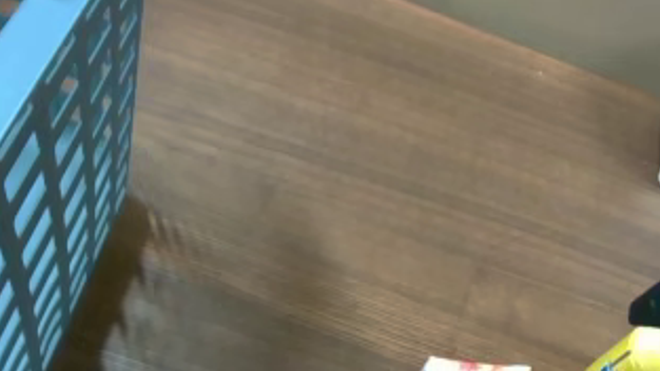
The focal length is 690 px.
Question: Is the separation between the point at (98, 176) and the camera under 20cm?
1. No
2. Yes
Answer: 1. No

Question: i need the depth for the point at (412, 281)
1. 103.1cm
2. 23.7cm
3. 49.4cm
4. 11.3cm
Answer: 3. 49.4cm

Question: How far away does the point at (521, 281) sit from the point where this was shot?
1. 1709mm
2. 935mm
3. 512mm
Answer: 3. 512mm

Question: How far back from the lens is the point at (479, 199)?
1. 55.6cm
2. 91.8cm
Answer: 1. 55.6cm

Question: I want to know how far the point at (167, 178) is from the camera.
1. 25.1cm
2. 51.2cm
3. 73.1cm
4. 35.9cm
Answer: 2. 51.2cm

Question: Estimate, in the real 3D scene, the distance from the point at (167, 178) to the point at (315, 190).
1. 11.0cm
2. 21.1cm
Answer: 1. 11.0cm

